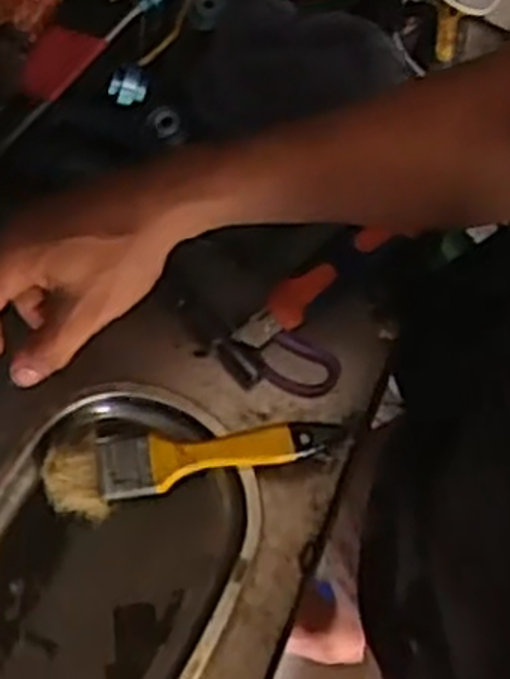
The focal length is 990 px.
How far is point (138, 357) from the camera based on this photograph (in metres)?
0.669

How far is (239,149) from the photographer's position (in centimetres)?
52.0

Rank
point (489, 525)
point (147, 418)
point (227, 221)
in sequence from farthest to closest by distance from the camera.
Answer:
1. point (147, 418)
2. point (227, 221)
3. point (489, 525)

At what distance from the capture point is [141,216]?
50.1cm

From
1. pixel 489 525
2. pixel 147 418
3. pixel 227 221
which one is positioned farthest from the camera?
pixel 147 418

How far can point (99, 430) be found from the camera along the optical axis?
615 millimetres

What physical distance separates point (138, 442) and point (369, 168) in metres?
0.217

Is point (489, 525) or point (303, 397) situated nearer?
point (489, 525)

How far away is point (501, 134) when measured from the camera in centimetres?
50.1

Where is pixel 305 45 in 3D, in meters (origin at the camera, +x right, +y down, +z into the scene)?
(0.031, -0.182, 0.606)

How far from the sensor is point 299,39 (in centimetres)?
61.0

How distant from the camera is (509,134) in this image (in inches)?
19.72

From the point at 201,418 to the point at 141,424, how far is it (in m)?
0.038

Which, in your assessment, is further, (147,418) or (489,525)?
(147,418)

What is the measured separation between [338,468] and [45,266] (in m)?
0.234

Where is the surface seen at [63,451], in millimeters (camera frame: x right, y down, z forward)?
(-115, 67, 600)

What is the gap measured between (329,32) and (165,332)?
0.730ft

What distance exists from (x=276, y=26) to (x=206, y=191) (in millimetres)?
178

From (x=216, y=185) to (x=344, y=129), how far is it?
2.84 inches

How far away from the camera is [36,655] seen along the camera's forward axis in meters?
1.287

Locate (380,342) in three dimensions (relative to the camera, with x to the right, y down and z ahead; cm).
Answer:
(8.1, 0.0, 66.5)

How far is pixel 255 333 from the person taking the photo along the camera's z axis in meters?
0.648
